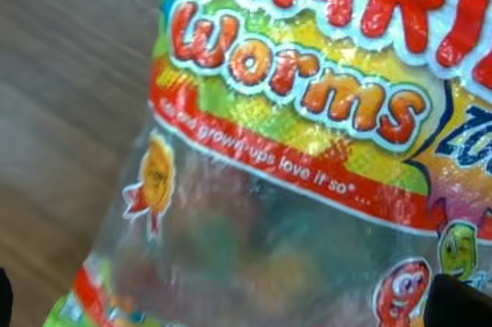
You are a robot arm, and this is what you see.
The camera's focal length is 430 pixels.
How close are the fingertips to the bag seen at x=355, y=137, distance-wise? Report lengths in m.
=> Around 0.047 metres.
